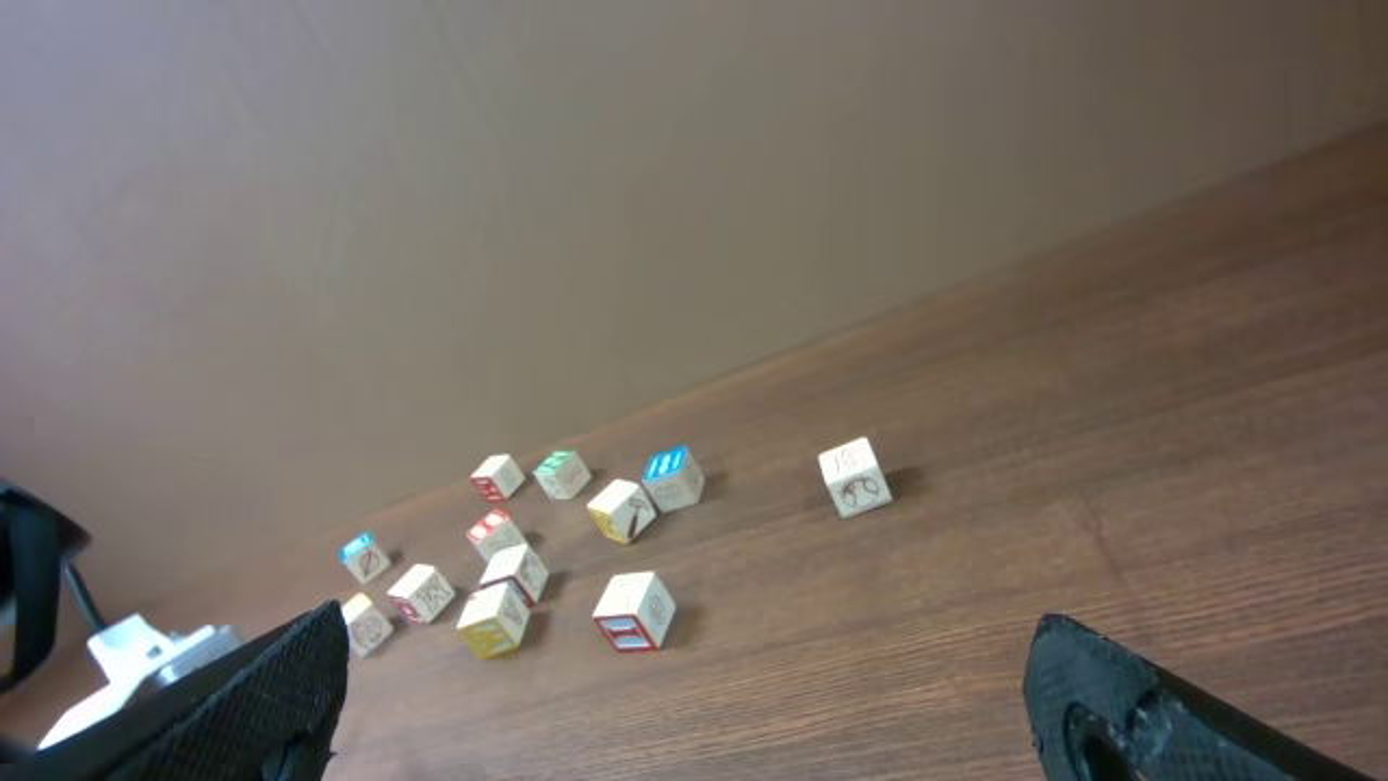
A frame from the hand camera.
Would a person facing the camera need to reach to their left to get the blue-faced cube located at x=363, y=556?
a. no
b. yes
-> a
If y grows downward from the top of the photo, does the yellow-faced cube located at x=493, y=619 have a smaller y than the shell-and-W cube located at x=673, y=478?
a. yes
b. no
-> b
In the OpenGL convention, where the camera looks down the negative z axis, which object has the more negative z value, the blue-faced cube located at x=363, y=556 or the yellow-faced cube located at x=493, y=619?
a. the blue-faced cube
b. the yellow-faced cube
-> a
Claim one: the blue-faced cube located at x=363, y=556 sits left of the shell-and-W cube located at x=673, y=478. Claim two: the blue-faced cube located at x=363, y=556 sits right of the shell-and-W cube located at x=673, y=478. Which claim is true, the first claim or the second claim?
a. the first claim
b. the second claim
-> a
